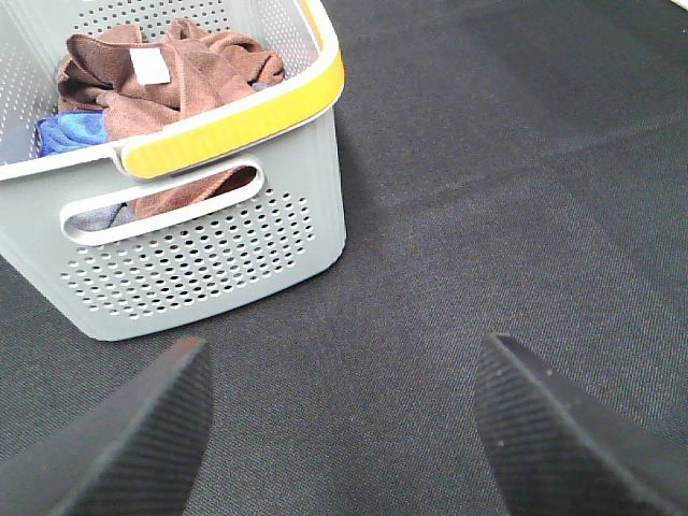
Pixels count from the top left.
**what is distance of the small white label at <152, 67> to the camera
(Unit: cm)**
46.8cm

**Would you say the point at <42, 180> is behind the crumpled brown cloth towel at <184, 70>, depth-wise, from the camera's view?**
no

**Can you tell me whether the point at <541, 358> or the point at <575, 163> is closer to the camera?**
the point at <541, 358>

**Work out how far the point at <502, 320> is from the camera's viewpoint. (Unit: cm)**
40.3cm

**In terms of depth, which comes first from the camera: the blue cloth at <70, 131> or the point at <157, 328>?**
the point at <157, 328>

